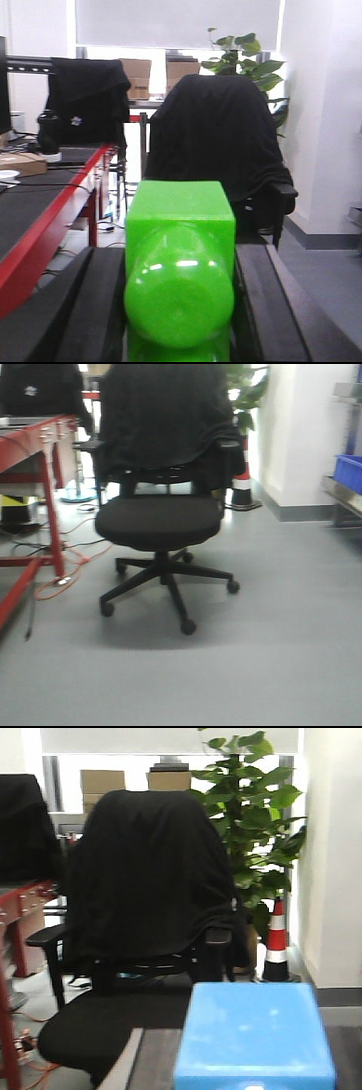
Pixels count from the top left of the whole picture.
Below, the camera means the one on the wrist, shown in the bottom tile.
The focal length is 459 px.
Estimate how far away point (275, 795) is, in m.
2.702
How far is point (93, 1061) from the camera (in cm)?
130.9
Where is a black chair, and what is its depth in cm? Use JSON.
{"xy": [148, 886], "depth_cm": 163.3}
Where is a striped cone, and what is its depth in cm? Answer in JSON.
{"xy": [277, 937], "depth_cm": 268.4}
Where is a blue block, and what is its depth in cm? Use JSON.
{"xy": [254, 1073], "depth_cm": 7.8}
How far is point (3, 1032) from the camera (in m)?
1.711
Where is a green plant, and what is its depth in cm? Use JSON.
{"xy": [249, 812], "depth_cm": 241.4}
